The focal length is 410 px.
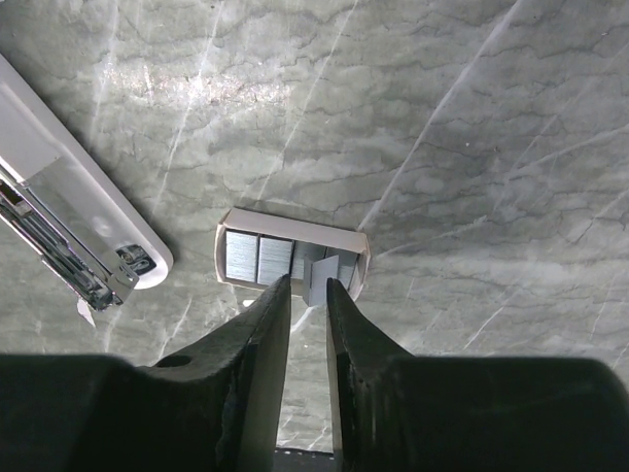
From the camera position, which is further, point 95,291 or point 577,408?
point 95,291

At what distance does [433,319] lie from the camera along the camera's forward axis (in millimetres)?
187

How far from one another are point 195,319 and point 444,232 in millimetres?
127

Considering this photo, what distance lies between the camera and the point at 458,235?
0.159 metres

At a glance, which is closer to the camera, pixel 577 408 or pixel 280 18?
pixel 577 408

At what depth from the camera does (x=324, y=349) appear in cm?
20.7

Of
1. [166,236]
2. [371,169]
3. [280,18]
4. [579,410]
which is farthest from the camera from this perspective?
[166,236]

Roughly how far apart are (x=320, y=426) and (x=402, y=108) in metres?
0.200

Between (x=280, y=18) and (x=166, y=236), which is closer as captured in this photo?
(x=280, y=18)

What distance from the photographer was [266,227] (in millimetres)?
155

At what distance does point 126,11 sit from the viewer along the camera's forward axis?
0.403ft

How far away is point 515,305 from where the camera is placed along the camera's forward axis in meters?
0.177

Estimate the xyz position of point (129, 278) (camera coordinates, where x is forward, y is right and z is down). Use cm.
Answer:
(16.0, -7.3, 1.7)

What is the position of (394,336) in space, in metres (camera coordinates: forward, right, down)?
(0.196, 0.039, 0.049)

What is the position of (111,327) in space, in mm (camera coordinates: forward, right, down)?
(213, -106, 48)

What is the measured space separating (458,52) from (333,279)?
8.1 centimetres

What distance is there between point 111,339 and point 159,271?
7.6cm

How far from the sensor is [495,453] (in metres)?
0.029

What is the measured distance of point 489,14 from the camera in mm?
114

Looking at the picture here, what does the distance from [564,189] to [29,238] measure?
0.619 ft

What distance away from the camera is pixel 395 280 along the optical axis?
175 millimetres

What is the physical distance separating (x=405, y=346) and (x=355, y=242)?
0.242 feet

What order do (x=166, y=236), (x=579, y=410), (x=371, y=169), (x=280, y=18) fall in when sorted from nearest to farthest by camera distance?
(x=579, y=410) → (x=280, y=18) → (x=371, y=169) → (x=166, y=236)
